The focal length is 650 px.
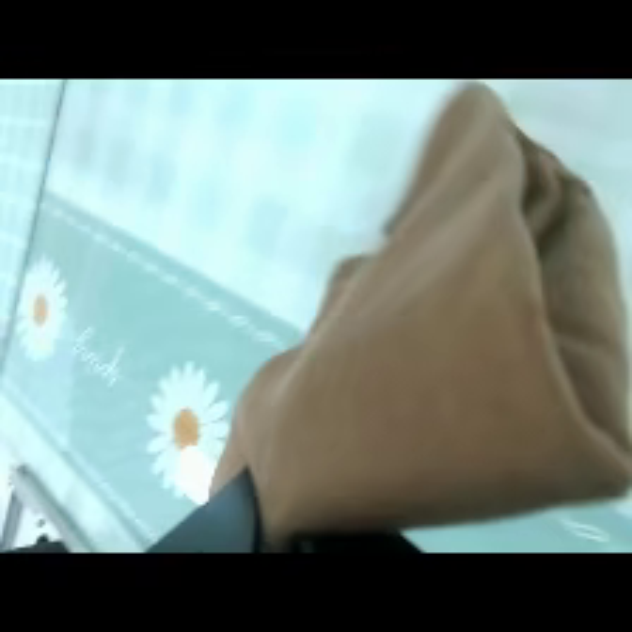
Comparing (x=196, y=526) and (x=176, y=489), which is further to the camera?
(x=176, y=489)

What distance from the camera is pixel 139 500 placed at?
0.637 metres

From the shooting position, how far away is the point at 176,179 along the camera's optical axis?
0.593 m

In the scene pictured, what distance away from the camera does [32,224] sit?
0.776m

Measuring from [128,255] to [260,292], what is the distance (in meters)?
0.195

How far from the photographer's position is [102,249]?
2.227 feet

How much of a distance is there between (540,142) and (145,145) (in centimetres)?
38.9

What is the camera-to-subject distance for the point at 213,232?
560 millimetres

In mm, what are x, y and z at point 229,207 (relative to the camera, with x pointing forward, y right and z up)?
(545, -37, 121)

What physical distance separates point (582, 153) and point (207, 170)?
0.316m

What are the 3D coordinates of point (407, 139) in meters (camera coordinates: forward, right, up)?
(0.420, 0.086, 0.137)

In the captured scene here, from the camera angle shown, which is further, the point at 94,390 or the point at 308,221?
the point at 94,390

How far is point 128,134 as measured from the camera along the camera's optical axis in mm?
643

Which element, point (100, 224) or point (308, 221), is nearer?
point (308, 221)

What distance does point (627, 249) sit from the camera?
0.329 metres

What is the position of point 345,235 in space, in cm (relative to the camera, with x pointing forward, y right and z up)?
(45.6, 5.0, 8.2)

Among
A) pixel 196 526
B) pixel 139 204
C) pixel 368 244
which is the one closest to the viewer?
pixel 196 526

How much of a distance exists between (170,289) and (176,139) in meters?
0.136

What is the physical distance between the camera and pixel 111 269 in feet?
2.193

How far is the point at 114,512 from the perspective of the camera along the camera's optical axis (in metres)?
0.667

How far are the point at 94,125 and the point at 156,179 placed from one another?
0.424 ft

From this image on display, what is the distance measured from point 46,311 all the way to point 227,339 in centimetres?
31.3

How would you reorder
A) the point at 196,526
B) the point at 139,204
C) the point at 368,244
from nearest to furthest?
the point at 196,526 < the point at 368,244 < the point at 139,204
